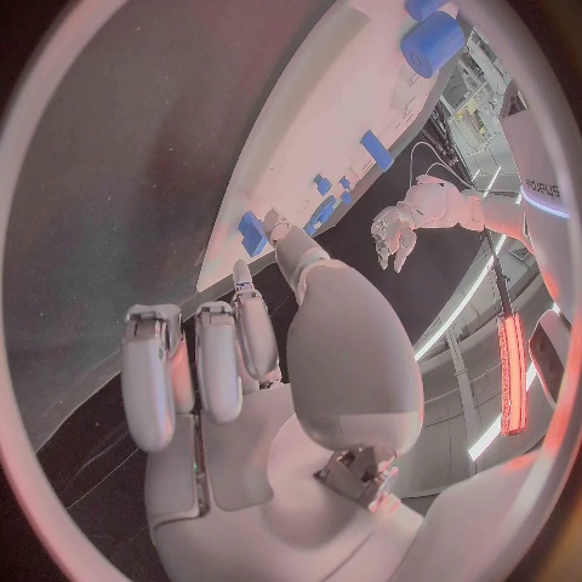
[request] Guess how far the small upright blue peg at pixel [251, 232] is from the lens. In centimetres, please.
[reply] Looks like 12.7 cm.
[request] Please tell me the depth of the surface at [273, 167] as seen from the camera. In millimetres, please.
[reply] 87 mm, roughly.
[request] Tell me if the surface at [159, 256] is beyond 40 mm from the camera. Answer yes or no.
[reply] yes
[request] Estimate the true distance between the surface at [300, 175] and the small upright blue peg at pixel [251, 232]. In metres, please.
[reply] ~0.053 m
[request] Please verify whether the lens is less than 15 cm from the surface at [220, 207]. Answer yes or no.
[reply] yes
